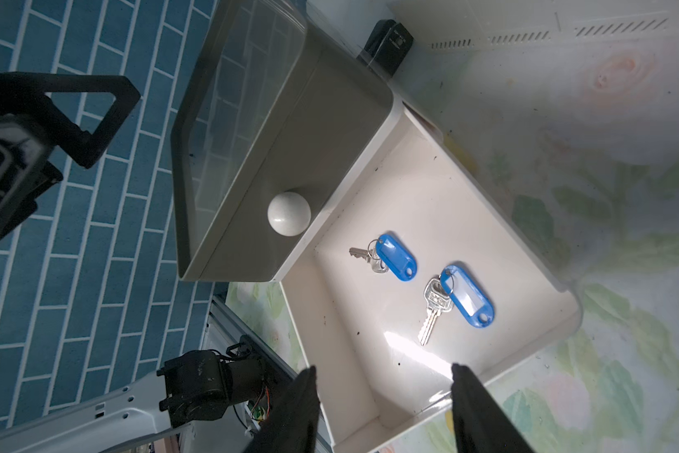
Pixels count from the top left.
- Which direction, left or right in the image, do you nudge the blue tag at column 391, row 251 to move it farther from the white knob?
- right
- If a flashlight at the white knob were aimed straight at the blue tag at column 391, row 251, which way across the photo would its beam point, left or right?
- right
